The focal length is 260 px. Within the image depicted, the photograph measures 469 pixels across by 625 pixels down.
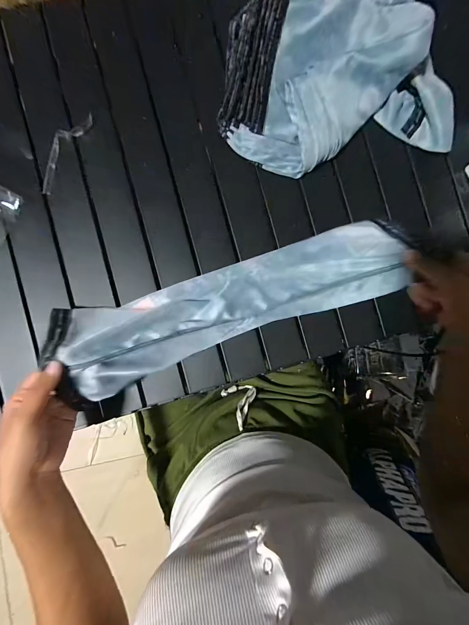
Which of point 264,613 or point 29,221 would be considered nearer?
point 264,613

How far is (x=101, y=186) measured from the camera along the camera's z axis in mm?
363

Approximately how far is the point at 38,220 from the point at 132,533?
88.2 cm

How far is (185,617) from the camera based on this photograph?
0.17 m

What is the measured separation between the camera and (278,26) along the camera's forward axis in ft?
1.10

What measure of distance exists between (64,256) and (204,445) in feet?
1.09

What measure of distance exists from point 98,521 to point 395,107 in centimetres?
114.6

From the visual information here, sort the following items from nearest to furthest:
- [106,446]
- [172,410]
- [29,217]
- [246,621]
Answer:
[246,621] < [29,217] < [172,410] < [106,446]

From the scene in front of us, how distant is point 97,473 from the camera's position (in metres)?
0.76

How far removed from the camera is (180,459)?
1.305 ft

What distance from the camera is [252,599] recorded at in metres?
0.17

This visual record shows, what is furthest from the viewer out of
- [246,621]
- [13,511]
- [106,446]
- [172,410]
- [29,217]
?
[106,446]

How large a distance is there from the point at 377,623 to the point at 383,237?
348 mm

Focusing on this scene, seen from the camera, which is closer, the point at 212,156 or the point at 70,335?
the point at 70,335

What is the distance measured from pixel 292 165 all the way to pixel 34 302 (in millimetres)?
402

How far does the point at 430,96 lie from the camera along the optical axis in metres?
0.36

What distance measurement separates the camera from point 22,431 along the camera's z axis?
25.1 cm

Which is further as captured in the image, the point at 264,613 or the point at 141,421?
the point at 141,421

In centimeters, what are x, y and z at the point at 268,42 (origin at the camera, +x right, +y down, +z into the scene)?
(4.3, -34.7, 33.7)

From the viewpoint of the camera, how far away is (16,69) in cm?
35.1

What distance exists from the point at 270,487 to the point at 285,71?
52.3 centimetres

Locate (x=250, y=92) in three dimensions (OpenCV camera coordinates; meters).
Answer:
(0.021, -0.291, 0.347)

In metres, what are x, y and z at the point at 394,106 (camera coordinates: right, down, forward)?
(0.235, -0.303, 0.385)
